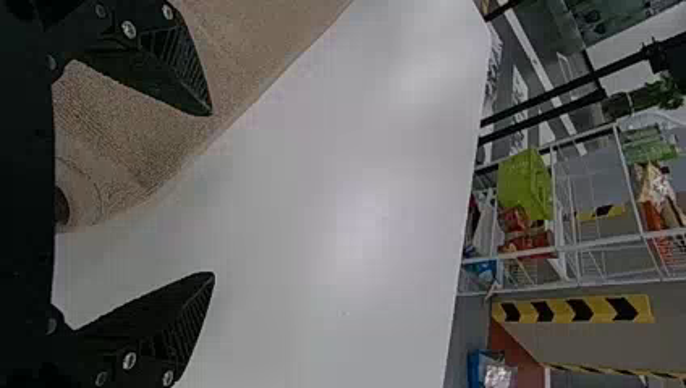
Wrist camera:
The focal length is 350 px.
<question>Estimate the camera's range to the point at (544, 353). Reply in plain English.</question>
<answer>Looks like 2.35 metres.</answer>
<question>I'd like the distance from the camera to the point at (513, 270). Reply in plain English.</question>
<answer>Depth: 1.69 metres.</answer>
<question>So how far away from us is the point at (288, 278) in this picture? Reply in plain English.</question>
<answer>0.31 metres.</answer>
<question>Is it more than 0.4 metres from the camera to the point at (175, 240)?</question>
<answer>no</answer>
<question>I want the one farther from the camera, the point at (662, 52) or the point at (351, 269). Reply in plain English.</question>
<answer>The point at (662, 52), I'd say.</answer>
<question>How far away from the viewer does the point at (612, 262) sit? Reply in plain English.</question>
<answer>Roughly 1.96 metres from the viewpoint.</answer>
